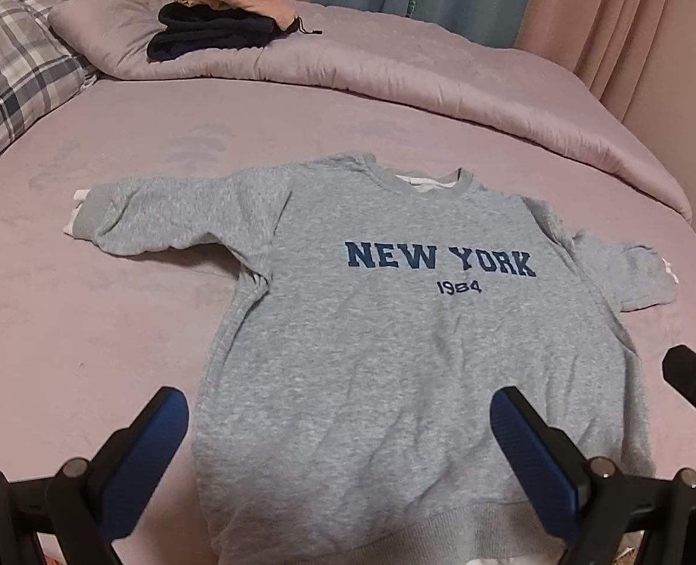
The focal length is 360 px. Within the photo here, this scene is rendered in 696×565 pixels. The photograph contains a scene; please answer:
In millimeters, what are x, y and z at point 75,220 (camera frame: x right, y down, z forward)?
(-282, -66, 295)

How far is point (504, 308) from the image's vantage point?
1.074ft

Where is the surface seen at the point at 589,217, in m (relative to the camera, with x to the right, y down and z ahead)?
(0.409, -0.111, 0.510)

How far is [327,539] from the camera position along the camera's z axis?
163mm

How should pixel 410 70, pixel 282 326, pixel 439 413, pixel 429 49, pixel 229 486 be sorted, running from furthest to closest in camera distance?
pixel 429 49
pixel 410 70
pixel 282 326
pixel 439 413
pixel 229 486

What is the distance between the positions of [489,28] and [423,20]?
26.9 cm

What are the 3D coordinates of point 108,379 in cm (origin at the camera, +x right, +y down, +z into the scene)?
(-17.7, 7.1, 21.8)

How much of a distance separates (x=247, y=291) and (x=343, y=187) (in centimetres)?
20.0

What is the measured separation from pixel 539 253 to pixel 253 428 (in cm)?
37.5

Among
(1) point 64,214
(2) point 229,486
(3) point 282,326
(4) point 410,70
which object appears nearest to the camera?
(2) point 229,486

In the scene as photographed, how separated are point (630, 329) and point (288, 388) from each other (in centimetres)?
40.8

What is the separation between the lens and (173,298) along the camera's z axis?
0.907 feet

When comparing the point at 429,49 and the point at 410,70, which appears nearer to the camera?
the point at 410,70

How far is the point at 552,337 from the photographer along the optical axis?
1.028ft

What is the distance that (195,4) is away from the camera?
511 millimetres

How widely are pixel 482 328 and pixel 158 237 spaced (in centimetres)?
30.4

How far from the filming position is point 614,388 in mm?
284

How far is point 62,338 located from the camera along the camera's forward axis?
22.8 centimetres

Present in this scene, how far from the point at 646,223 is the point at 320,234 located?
70.9 centimetres

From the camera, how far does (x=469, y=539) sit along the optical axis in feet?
0.565

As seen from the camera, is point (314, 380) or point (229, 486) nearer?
point (229, 486)

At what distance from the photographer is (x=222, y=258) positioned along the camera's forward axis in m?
0.316
